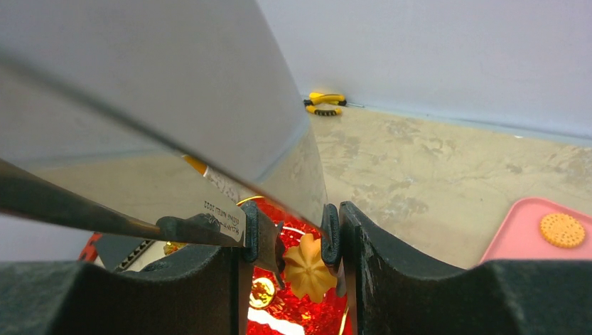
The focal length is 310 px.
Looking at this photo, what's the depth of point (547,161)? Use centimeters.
Approximately 46.5 centimeters.
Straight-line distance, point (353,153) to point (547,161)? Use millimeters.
About 308 millimeters.
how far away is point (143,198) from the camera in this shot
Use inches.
Somewhere near 2.7 inches.
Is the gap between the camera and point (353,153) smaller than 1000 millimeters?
yes
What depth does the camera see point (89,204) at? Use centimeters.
About 5.7 centimeters.
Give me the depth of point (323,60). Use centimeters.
Roughly 65.7 centimeters from the viewpoint.
